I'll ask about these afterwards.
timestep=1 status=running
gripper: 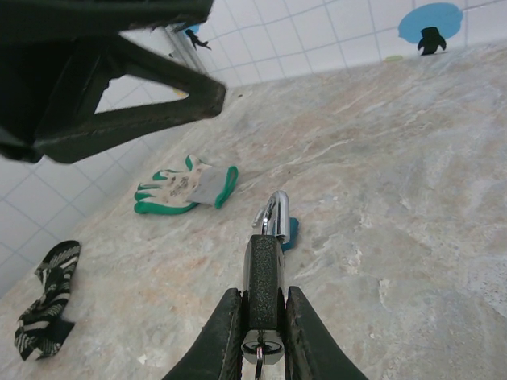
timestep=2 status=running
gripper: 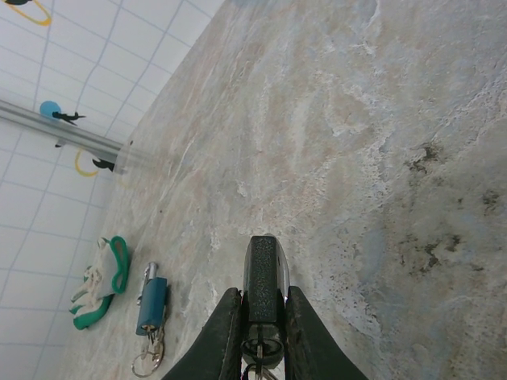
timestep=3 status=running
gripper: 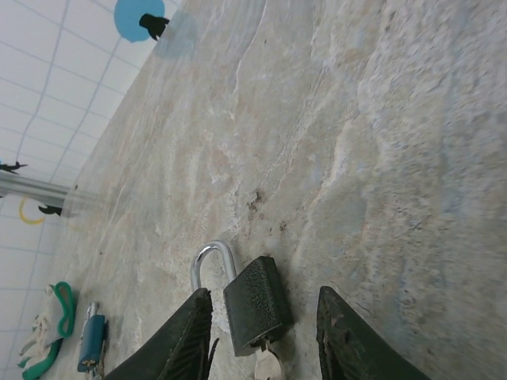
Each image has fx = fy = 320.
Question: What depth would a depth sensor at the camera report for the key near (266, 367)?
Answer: 11.5 centimeters

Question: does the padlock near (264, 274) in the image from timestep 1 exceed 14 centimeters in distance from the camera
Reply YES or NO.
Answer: NO

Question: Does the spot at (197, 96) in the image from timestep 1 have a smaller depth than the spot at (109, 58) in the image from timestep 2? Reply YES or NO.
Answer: YES

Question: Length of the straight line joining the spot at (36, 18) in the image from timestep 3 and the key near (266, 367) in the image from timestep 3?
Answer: 53.1 centimeters

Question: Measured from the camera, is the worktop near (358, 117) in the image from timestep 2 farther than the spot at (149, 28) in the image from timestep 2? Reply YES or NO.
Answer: NO

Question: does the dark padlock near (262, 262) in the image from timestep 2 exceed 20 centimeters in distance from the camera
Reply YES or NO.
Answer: NO

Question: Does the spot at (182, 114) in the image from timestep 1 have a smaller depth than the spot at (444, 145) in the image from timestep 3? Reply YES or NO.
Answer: NO

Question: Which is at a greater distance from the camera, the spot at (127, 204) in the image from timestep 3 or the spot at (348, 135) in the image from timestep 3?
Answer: the spot at (127, 204) in the image from timestep 3

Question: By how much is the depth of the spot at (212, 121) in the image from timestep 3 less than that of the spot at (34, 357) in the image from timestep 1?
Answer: 16.6 centimeters

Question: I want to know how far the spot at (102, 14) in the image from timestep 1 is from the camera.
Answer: 8.3 centimeters

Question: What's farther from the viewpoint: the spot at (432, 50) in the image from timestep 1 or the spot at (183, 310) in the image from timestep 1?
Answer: the spot at (432, 50) in the image from timestep 1

